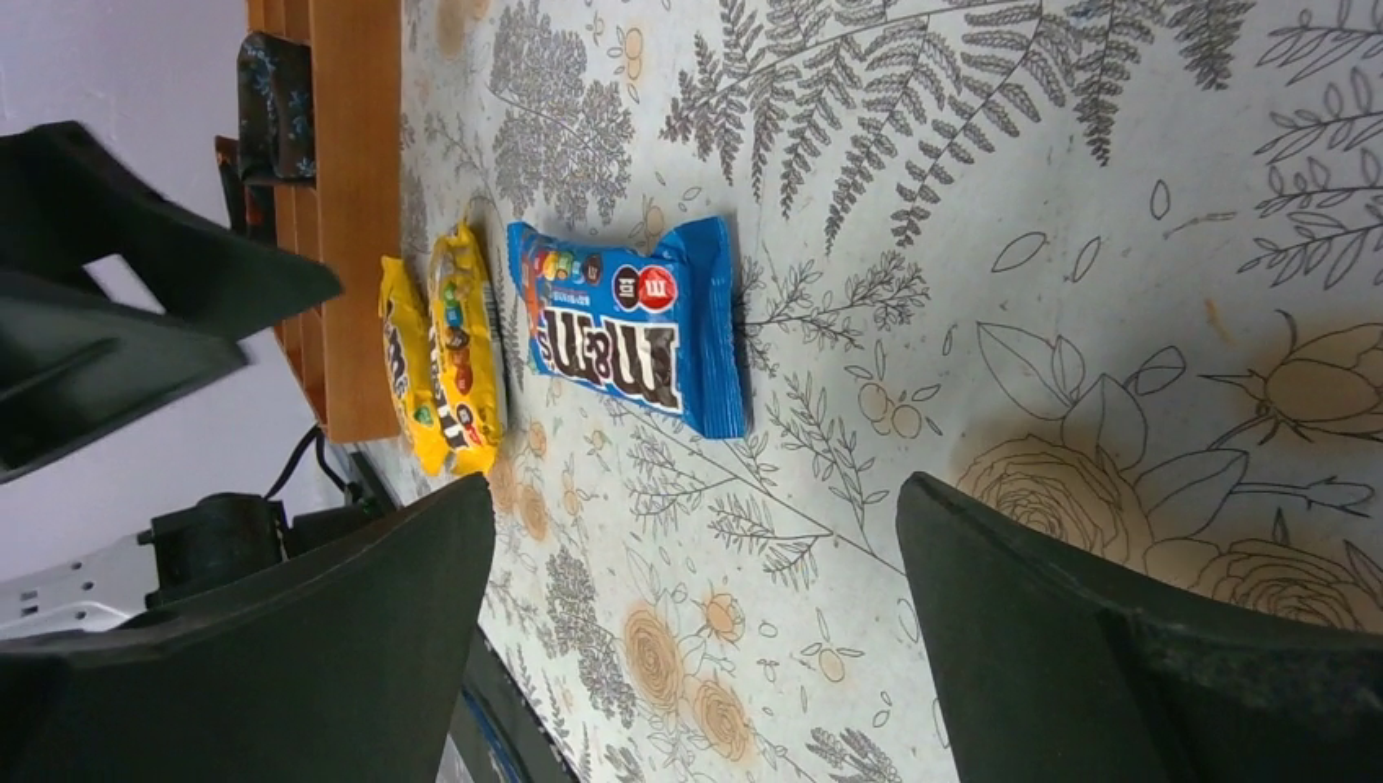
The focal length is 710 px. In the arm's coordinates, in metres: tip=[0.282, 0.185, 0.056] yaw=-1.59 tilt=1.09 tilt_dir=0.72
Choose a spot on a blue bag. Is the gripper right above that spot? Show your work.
Blue bag: at (631, 333)
Spot straight below the gripper: (857, 450)
Offset right in the picture ≈ -0.070 m
Offset up in the picture ≈ 0.028 m
Picture right, in the arm's axes = (cos(yaw), sin(yaw)) = (cos(-1.59), sin(-1.59)) = (-0.019, -1.000)
Picture up, in the arm's axes = (-sin(yaw), cos(yaw)) = (1.000, -0.019)
Move = offset right × picture right + offset up × picture up = -0.070 × (-0.019, -1.000) + 0.028 × (1.000, -0.019) = (0.029, 0.069) m
Target = tip + move = (0.282, 0.185) + (0.029, 0.069) = (0.311, 0.254) m
Length of the move = √(0.029² + 0.069²) = 0.075 m
Lined up (within 0.02 m)? 0.075 ≥ 0.02, so no
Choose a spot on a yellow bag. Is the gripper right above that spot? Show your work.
Yellow bag: at (400, 305)
Spot straight below the gripper: (857, 450)
Offset right in the picture ≈ -0.332 m
Offset up in the picture ≈ 0.031 m
Picture right, in the arm's axes = (cos(yaw), sin(yaw)) = (cos(-1.59), sin(-1.59)) = (-0.019, -1.000)
Picture up, in the arm's axes = (-sin(yaw), cos(yaw)) = (1.000, -0.019)
Move = offset right × picture right + offset up × picture up = -0.332 × (-0.019, -1.000) + 0.031 × (1.000, -0.019) = (0.037, 0.331) m
Target = tip + move = (0.282, 0.185) + (0.037, 0.331) = (0.319, 0.516) m
Length of the move = √(0.037² + 0.331²) = 0.333 m
Lined up (within 0.02 m)? 0.333 ≥ 0.02, so no
